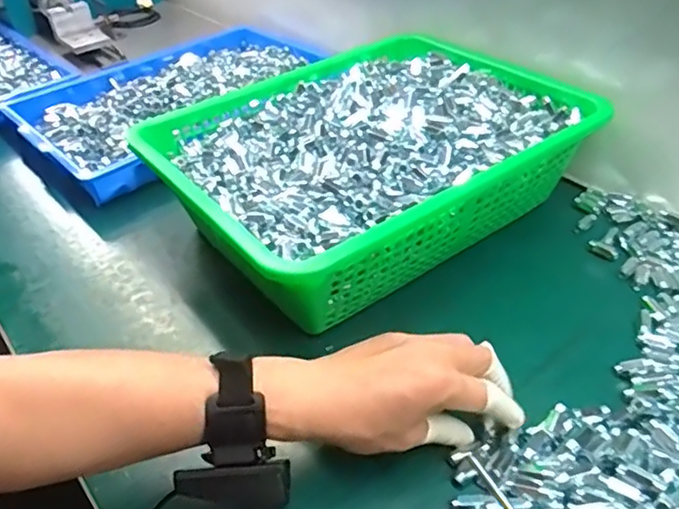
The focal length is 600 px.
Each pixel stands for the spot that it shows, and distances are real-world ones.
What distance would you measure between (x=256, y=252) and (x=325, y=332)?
4.63 inches

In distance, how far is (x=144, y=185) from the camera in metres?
0.715

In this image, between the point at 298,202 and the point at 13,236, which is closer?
the point at 298,202

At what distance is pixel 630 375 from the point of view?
45.8 centimetres

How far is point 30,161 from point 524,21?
2.217 ft

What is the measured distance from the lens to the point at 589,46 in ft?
2.079

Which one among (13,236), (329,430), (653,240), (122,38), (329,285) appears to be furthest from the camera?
(122,38)

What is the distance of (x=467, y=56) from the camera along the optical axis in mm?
676

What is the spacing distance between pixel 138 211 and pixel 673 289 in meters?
0.557

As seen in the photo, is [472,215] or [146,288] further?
[146,288]

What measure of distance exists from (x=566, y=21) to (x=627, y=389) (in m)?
0.389

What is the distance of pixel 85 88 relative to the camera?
878 millimetres

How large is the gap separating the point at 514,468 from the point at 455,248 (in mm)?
222

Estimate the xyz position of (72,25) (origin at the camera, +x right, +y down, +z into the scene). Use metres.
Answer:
(-0.439, -0.377, 0.982)

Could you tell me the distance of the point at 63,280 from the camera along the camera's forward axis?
597 millimetres

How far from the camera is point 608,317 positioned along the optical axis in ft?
1.677

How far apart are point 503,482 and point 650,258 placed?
0.288 m

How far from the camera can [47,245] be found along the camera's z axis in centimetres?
64.6

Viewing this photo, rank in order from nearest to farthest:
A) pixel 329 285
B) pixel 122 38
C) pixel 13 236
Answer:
pixel 329 285, pixel 13 236, pixel 122 38

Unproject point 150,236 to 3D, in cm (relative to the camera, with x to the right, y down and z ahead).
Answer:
(-20.7, -2.0, 65.4)

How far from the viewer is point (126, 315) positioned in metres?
0.551

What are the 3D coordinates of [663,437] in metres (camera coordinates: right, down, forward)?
(0.222, 0.125, 0.410)
